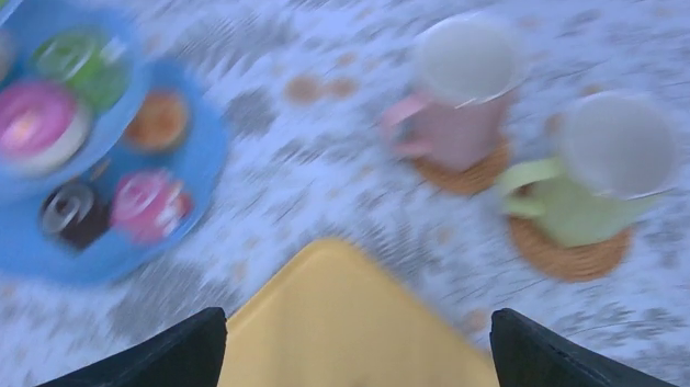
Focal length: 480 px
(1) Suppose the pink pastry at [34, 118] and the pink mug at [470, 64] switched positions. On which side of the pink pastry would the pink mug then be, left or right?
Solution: Left.
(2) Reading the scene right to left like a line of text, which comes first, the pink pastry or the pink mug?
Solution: The pink mug.
